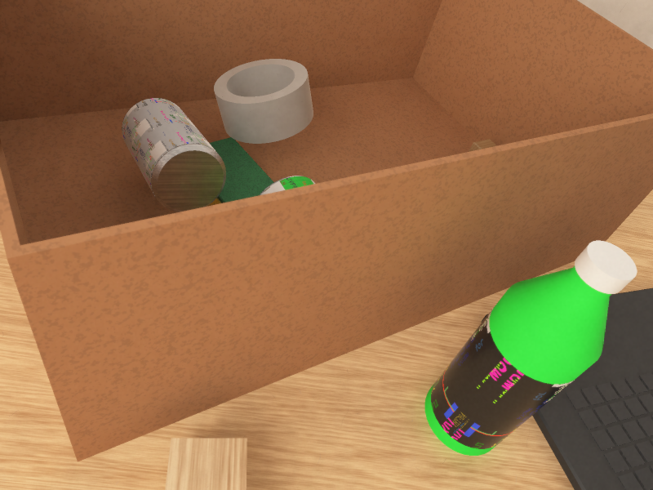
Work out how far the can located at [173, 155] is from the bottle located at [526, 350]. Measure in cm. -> 30.6
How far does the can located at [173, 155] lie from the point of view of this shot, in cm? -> 42.7
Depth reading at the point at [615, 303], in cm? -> 57.4
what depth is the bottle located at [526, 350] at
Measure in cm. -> 32.7
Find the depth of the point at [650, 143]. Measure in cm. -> 46.1
